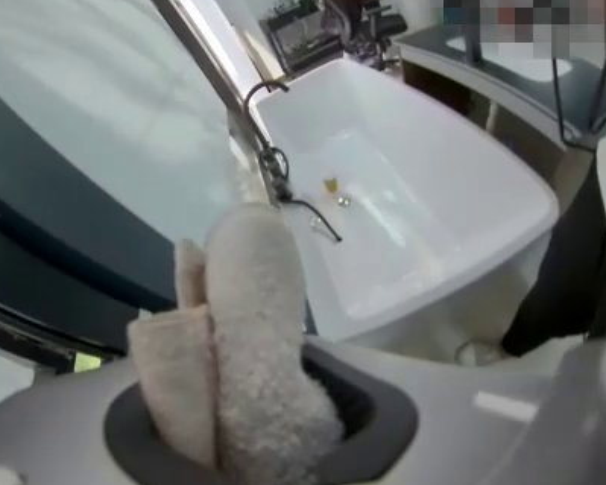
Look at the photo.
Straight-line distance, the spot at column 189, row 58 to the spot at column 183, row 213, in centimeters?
119.7 cm
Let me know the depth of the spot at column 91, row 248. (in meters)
0.097 m
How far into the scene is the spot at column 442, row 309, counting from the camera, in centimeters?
55.3 cm
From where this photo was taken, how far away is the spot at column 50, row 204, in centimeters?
7.6 cm
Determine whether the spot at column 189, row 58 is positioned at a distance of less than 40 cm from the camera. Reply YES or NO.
NO
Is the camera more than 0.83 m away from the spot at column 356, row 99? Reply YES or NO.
YES
